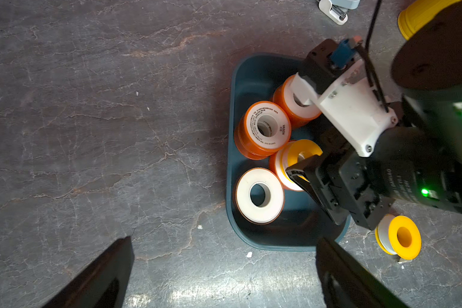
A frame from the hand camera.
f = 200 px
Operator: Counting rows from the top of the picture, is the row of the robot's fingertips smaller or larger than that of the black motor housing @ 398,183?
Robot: larger
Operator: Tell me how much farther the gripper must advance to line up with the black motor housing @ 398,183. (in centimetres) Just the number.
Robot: 5.7
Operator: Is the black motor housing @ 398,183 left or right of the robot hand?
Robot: right
